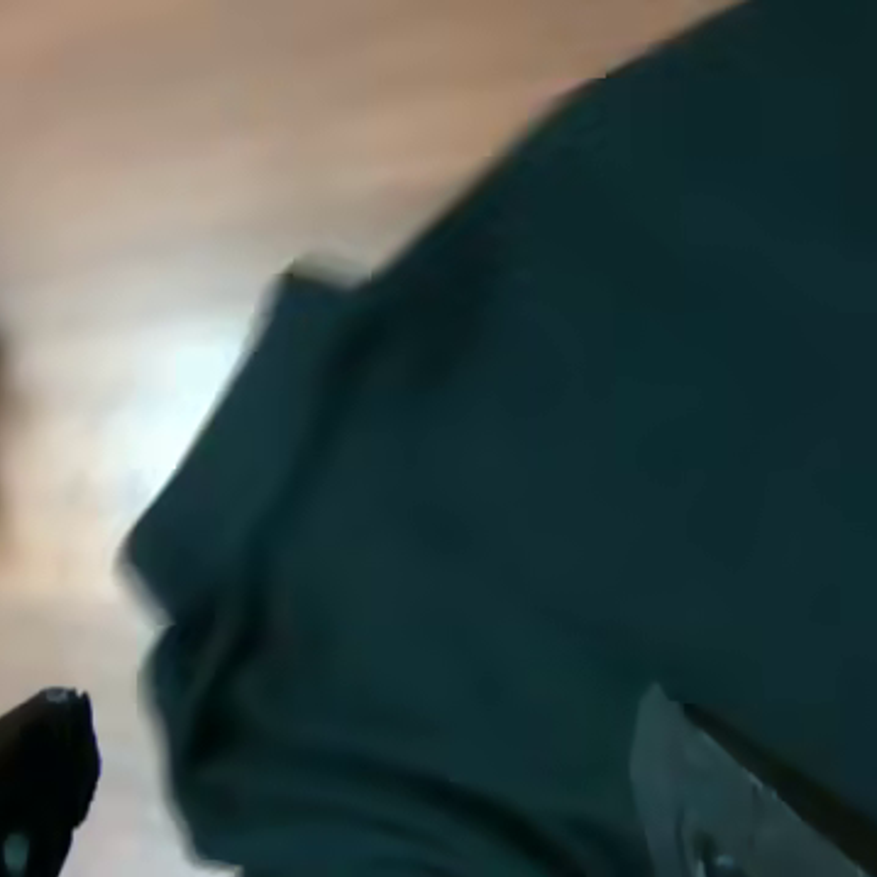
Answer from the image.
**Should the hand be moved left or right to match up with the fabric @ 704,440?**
Right, I think.

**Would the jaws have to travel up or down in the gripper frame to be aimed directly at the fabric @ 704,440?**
Move down.

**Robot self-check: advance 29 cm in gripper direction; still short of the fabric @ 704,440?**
No

